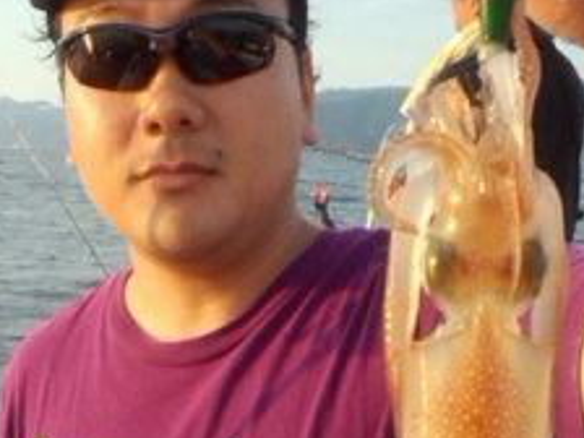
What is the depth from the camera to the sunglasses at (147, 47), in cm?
77.5
